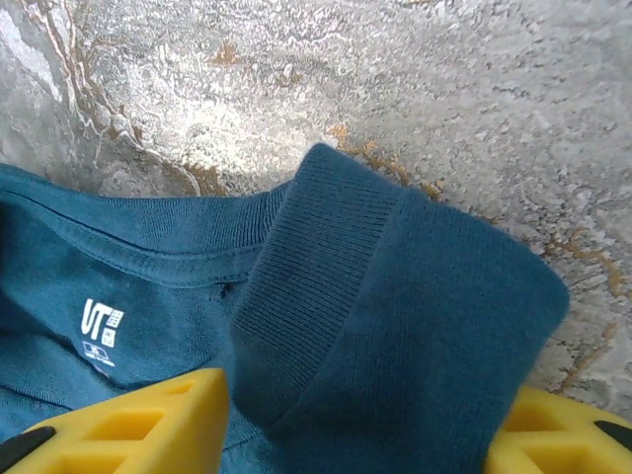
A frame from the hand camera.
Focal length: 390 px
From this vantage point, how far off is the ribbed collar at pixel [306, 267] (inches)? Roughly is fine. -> 3 inches
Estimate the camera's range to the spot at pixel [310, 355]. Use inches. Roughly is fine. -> 3 inches
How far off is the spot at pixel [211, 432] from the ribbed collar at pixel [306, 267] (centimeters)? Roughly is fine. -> 4 centimeters
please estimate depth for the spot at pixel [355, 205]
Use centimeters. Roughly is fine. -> 8 centimeters
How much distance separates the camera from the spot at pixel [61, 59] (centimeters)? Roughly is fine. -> 16 centimeters
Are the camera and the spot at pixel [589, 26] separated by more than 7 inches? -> no
